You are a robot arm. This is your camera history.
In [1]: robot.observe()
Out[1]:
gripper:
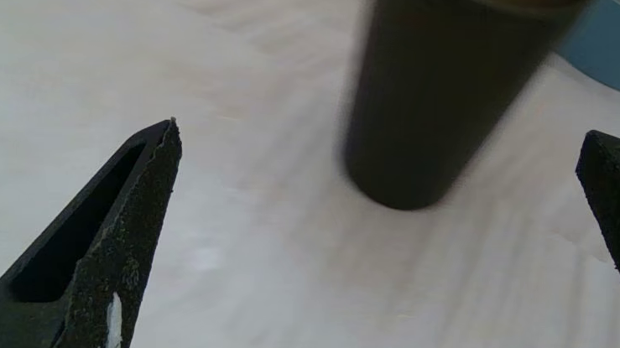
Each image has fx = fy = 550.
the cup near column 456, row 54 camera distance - 0.19 metres
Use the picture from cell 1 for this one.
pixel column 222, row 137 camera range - 0.27 metres
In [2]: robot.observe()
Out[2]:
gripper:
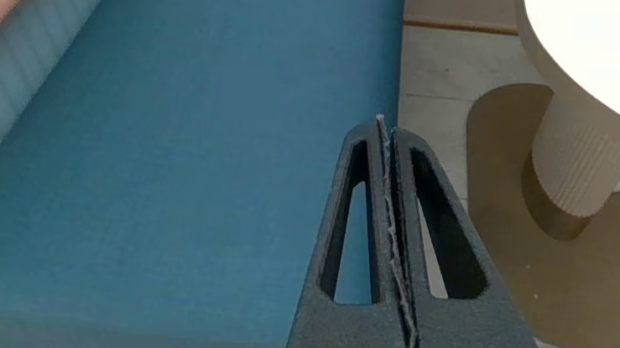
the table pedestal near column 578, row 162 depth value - 0.94 metres
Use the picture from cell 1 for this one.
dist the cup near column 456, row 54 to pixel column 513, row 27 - 0.02 metres
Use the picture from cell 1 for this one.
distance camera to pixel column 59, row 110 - 0.27 metres
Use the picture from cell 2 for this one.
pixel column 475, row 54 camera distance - 1.58 metres
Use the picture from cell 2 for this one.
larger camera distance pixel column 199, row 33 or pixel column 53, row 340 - pixel column 199, row 33
